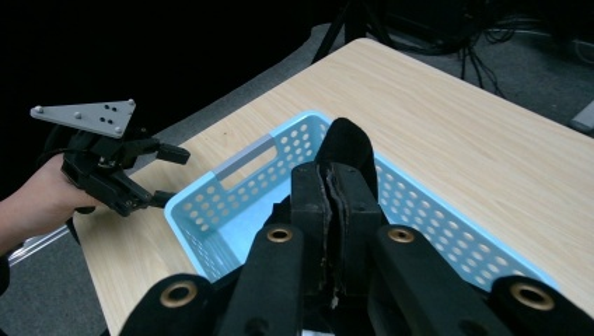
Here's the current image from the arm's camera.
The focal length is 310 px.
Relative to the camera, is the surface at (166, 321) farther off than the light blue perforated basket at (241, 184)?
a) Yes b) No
b)
